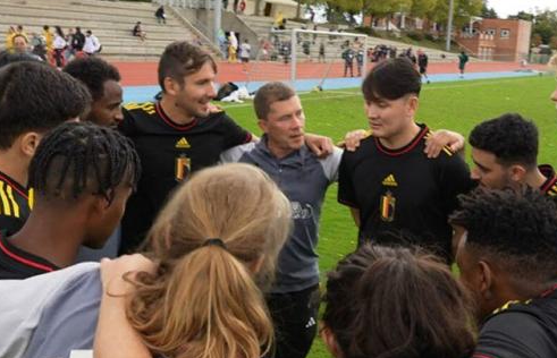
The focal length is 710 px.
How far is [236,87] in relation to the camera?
21.8 meters

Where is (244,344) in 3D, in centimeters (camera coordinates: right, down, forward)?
(-8, 39, 166)

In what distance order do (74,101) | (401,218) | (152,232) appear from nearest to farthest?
(152,232), (74,101), (401,218)

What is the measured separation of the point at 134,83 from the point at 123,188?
991 inches

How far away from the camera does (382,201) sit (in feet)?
12.9

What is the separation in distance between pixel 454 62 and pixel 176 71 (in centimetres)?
6602

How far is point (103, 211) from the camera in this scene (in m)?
2.16

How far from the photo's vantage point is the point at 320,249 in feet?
25.1

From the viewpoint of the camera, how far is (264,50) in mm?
40793

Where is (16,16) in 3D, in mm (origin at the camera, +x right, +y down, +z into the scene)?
(-14108, -8769, 38611)

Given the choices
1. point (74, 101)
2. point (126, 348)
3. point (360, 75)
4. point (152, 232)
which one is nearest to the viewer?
point (126, 348)

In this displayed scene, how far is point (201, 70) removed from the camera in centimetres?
446

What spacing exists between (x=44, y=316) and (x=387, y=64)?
2.78 meters

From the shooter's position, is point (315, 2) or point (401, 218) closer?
point (401, 218)

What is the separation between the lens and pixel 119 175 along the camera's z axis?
216cm

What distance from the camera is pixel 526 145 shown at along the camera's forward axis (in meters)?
3.69

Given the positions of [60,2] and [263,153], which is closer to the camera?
[263,153]

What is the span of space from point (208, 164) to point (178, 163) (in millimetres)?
203

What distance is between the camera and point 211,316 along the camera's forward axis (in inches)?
64.4

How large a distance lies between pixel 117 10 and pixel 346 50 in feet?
59.6

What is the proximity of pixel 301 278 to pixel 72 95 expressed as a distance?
1844 mm

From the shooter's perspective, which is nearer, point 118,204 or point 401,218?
point 118,204

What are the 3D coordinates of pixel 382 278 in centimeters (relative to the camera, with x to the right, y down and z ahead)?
(26, 24, 173)
